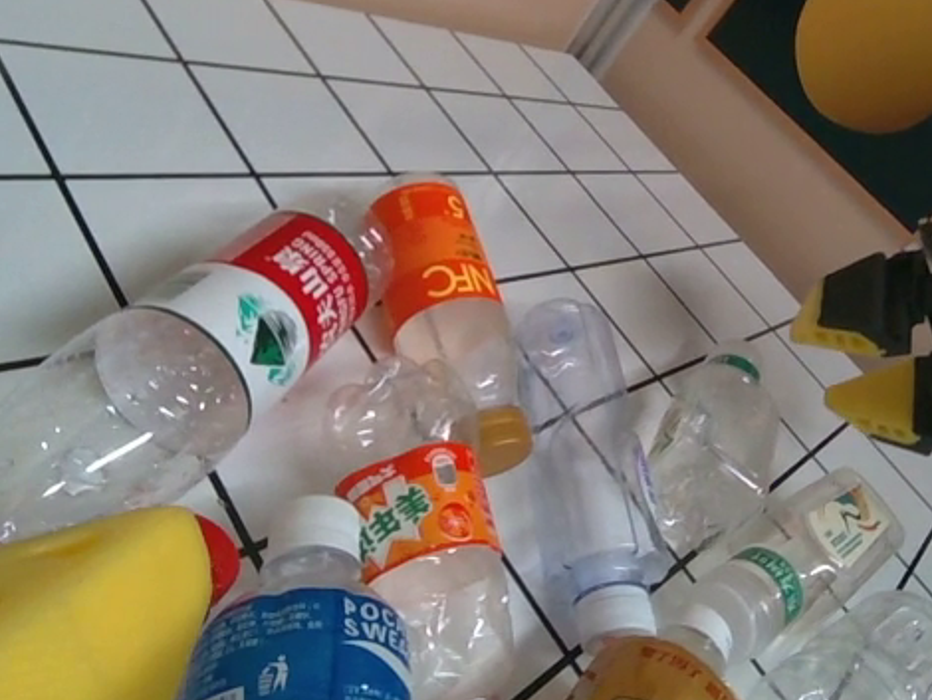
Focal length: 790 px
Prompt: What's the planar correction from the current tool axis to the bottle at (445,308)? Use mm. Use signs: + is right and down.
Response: [-67, 113]

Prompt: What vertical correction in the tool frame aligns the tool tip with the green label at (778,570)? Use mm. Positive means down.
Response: 230

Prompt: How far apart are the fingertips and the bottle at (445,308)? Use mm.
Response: 287

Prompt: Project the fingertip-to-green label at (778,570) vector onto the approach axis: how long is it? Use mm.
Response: 205

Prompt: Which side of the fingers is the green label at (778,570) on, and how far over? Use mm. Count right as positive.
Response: 94

